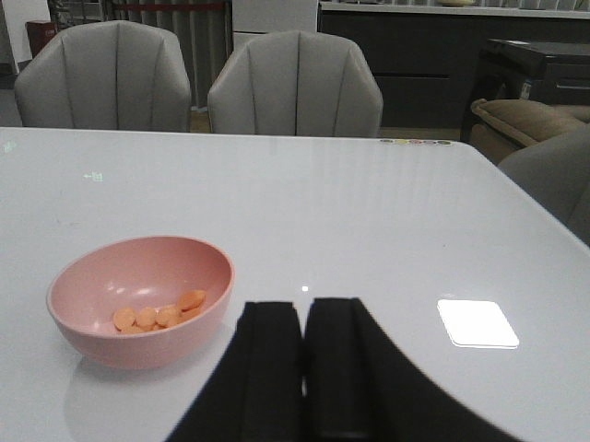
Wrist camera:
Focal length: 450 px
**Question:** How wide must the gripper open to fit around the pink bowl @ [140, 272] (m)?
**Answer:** Approx. 0.121 meters

